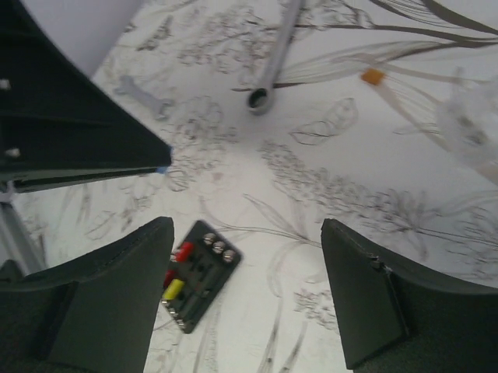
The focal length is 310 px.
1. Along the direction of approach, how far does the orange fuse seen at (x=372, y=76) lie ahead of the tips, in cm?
~17.8 centimeters.
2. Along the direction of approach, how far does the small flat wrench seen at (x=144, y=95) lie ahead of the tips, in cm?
~33.5 centimeters.
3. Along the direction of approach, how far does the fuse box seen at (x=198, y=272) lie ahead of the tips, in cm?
~3.4 centimeters.
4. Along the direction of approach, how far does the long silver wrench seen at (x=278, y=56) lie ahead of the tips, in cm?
~26.0 centimeters.
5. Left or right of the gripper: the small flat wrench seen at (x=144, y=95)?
Left.
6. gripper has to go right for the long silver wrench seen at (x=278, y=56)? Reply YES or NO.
YES.
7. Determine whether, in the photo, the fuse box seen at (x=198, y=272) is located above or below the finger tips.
Below.
